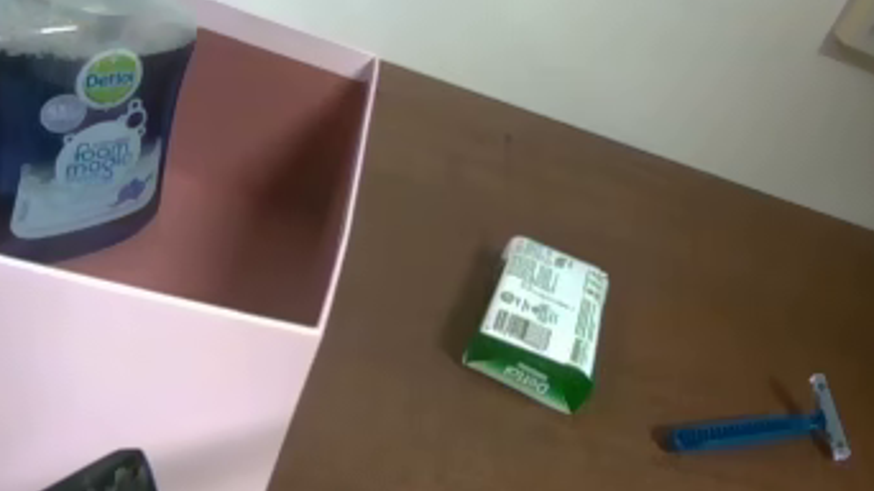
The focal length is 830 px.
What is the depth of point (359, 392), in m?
0.33
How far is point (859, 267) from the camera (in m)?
0.66
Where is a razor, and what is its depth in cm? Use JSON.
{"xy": [762, 425], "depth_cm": 41.2}
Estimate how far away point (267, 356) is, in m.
0.22
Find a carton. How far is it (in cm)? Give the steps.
Pixel: (545, 328)
Edges: (490, 303), (599, 346)
Size in the image = sqrt((599 - 490)**2 + (346 - 303)**2) = 117 px
Real size ~ 5.3 cm
Depth = focal length * real size / size in the image = 830 * 5.3 / 117 = 37.6 cm
